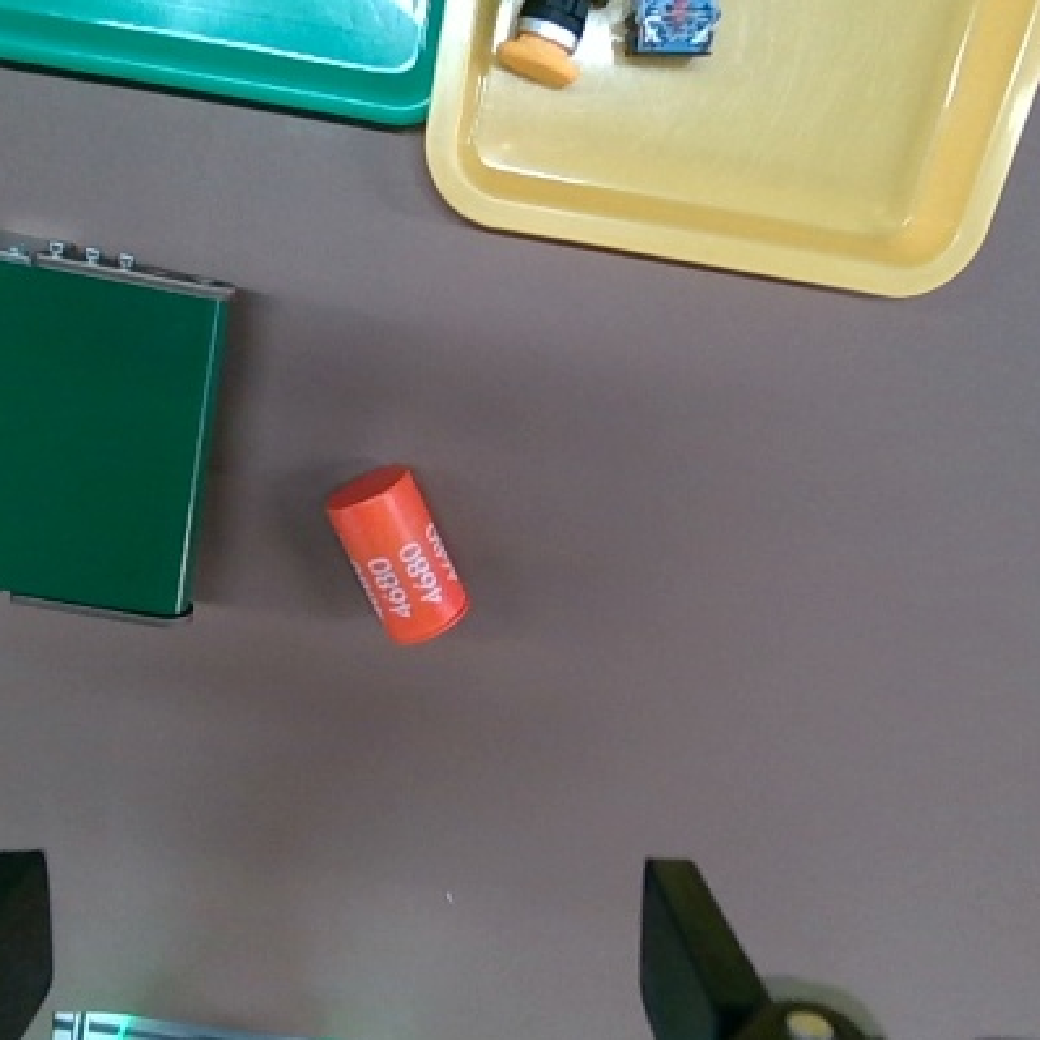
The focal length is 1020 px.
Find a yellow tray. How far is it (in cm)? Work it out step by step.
Location: (730, 226)
Opposite edges: (435, 91), (1033, 91)
Apparent size = 1033 - 435 = 598 px
Physical size ≈ 26.7 cm
Depth = focal length × physical size / apparent size = 1020 × 26.7 / 598 = 45.5 cm
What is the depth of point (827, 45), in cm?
46.1
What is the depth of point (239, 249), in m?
0.484
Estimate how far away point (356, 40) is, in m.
0.454
